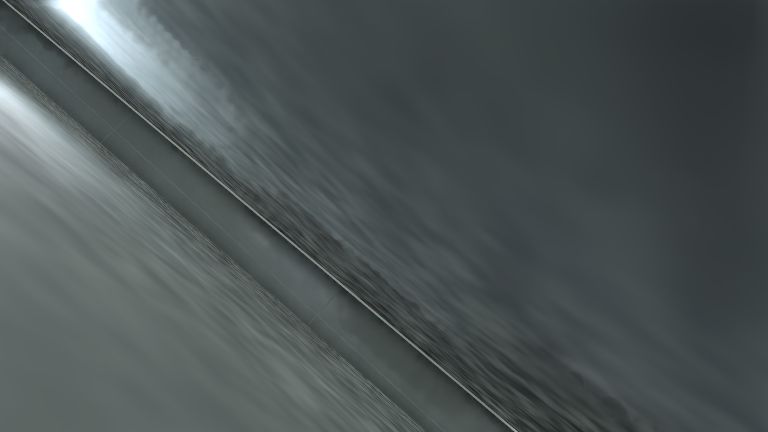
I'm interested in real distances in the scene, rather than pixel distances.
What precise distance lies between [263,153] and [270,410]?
404 millimetres

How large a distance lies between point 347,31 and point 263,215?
131.3 centimetres

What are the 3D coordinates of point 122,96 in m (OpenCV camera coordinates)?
(-0.728, -0.333, 1.631)

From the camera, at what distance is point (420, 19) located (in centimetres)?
18.5

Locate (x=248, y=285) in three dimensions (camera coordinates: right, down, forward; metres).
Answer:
(-0.257, 0.132, 1.110)

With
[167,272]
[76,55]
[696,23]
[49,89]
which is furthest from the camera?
[49,89]

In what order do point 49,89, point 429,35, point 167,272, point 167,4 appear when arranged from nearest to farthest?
point 429,35 < point 167,4 < point 167,272 < point 49,89

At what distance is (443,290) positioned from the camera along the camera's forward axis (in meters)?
0.548

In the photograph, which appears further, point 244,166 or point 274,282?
point 274,282

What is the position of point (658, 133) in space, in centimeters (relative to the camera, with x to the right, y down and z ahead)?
(7.0, -2.1, 14.9)

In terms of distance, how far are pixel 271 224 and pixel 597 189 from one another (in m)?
1.434

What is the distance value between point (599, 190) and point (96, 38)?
0.906 metres

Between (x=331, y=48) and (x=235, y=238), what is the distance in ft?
4.822

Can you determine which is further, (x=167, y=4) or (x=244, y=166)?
(x=244, y=166)

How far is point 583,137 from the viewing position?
17.4 cm

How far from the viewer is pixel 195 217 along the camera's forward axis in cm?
169.5

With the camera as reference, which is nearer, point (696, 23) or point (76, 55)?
point (696, 23)

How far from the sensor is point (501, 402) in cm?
105.8

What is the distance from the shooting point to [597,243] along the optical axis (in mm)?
227

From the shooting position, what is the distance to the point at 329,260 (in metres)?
1.192

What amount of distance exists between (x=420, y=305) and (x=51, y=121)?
65.5 cm

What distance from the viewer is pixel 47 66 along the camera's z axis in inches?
74.81

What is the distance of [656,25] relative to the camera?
12.1cm
